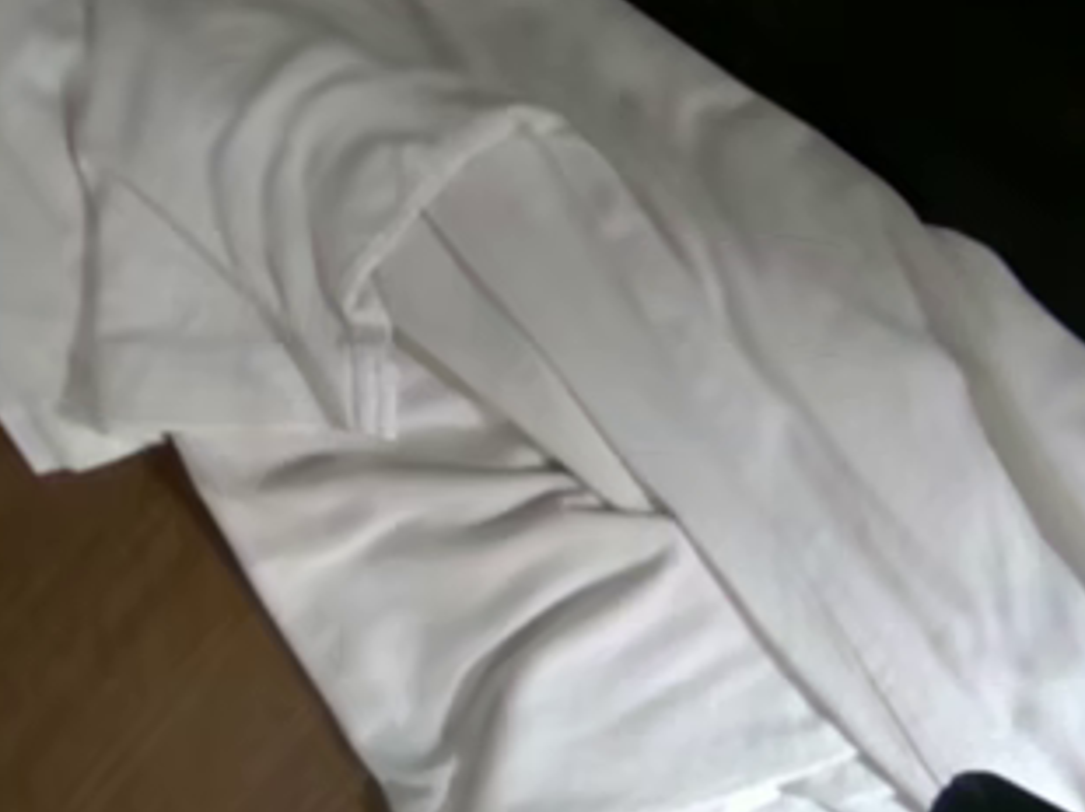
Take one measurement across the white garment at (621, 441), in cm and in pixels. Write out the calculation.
Real span ≈ 20.0 cm
Edge pixels: (368, 765), (842, 159)
Span in pixels = √((842 - 368)² + (765 - 159)²) = 769 px
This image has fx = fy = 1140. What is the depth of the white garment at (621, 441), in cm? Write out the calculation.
Depth = focal length × real span / span in pixels = 1140 × 20.0 / 769 = 29.6 cm
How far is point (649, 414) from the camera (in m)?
0.276
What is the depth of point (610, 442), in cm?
27.6
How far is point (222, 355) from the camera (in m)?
0.278
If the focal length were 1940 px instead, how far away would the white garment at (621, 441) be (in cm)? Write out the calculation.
Depth = focal length × real span / span in pixels = 1940 × 20.0 / 769 = 50.5 cm
